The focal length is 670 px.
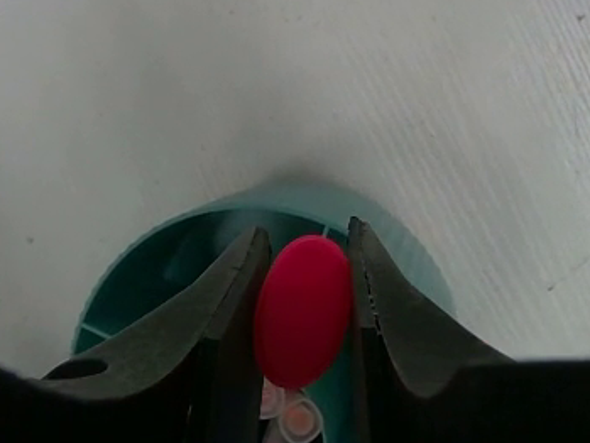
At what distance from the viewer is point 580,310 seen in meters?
0.309

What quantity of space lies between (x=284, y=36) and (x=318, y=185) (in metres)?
0.074

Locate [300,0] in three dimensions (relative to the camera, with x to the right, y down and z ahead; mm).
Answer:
(2, -106, 312)

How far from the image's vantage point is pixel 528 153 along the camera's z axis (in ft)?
0.987

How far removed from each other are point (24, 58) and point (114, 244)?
0.109 meters

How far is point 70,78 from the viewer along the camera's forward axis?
348 millimetres

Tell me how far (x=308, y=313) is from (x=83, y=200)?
0.262 metres

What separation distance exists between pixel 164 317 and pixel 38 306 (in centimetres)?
30.7

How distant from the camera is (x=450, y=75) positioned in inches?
11.90

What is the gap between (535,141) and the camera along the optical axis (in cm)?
29.9

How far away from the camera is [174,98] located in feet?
1.103

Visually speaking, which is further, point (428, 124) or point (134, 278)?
point (428, 124)

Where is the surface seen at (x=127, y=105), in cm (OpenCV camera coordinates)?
(-8.5, -6.0, 34.3)

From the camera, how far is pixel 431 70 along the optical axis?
0.304 m

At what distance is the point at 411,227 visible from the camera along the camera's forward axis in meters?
0.321

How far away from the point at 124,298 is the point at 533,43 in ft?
0.686

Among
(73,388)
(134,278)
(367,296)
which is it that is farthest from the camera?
(134,278)

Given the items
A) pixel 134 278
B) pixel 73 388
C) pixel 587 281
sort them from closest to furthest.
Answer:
1. pixel 73 388
2. pixel 134 278
3. pixel 587 281

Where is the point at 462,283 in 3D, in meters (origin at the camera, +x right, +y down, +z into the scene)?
(0.080, 0.029, 0.320)

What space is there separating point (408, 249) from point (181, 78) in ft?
0.460

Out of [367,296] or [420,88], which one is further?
[420,88]

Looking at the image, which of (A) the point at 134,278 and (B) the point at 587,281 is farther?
(B) the point at 587,281

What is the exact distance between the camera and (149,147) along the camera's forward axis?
1.129ft
